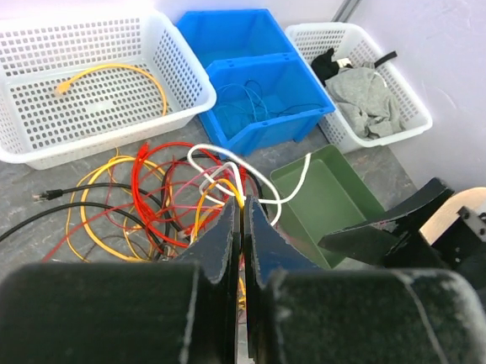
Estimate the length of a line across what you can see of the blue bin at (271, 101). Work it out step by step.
Actual size ≈ 18.2 cm
Opposite edges: (260, 56), (270, 146)
Apparent size = sqrt((270 - 260)^2 + (146 - 56)^2) = 91 px
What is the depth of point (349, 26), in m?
0.858
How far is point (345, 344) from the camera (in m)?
0.029
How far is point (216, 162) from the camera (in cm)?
64.2
